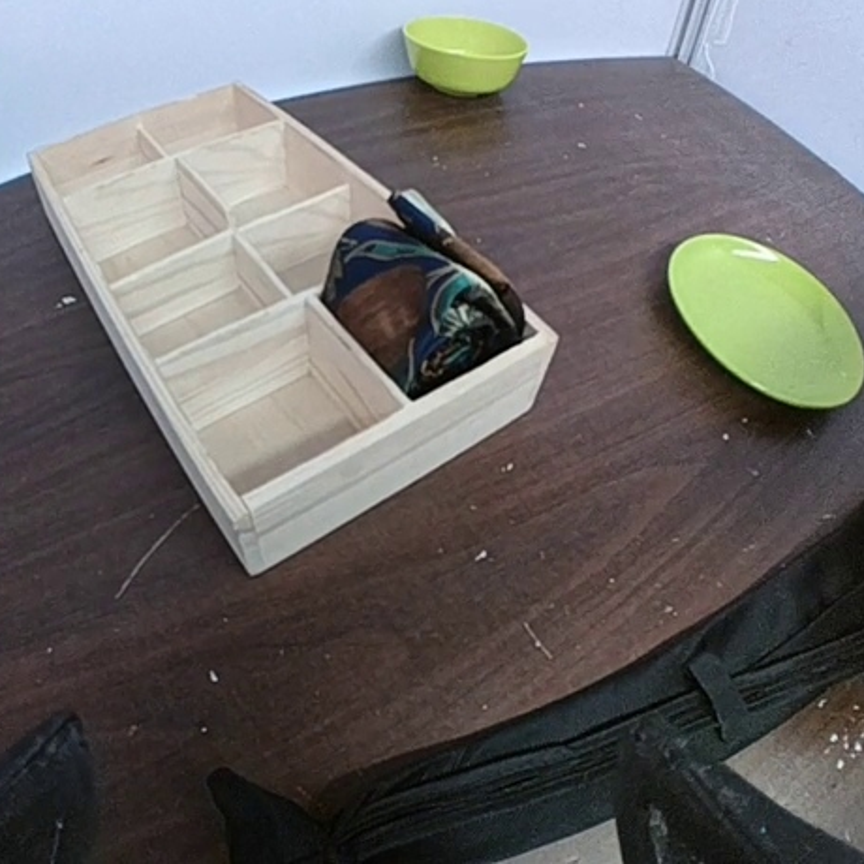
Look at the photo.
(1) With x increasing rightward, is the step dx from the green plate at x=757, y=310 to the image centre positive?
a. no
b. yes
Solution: a. no
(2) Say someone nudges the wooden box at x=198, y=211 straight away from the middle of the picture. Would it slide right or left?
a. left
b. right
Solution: a. left
